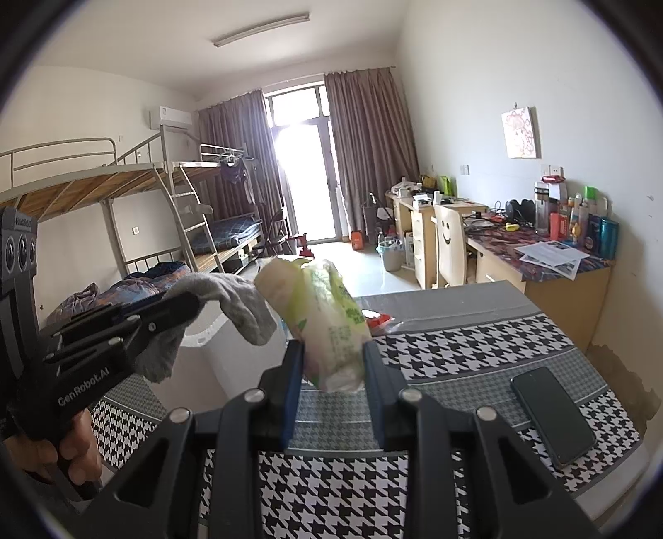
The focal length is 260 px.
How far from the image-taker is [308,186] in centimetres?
380.4

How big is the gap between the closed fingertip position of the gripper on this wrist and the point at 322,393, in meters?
0.251

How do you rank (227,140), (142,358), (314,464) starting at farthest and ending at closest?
1. (227,140)
2. (314,464)
3. (142,358)

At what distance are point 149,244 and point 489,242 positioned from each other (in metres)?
3.280

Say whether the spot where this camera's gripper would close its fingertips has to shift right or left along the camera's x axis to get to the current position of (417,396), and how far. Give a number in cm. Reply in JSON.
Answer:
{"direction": "right", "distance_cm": 2.7}

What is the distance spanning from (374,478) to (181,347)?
0.803ft

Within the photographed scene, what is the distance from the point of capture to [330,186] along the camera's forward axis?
148.02 inches

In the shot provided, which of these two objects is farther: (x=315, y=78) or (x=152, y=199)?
(x=315, y=78)

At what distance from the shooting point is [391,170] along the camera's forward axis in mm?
3464

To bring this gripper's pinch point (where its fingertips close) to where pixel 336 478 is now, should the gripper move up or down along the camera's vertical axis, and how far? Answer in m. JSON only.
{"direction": "down", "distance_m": 0.178}

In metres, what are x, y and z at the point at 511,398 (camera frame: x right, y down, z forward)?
(0.244, 0.158, 0.255)

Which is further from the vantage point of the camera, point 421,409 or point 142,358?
point 142,358

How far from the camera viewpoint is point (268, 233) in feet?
12.473

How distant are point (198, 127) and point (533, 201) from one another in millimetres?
4611

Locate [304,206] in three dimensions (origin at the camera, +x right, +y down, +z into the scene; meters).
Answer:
(-0.445, -1.208, 3.931)

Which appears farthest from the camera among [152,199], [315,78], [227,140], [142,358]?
[227,140]

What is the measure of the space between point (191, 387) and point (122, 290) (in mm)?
1437

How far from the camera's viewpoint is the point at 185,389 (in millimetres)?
251

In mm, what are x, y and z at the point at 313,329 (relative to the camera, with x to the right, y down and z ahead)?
(-9, 21, 114)

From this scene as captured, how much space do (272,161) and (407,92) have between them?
2.291 m

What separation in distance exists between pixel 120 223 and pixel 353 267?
9.057 ft

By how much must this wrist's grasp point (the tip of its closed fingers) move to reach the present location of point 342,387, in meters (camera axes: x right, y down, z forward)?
(0.004, 0.012, -0.018)

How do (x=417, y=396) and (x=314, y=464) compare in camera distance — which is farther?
(x=314, y=464)

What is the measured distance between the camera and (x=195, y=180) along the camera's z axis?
2.952m

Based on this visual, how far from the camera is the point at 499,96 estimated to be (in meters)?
1.009

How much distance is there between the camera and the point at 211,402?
250mm

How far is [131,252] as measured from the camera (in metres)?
2.171
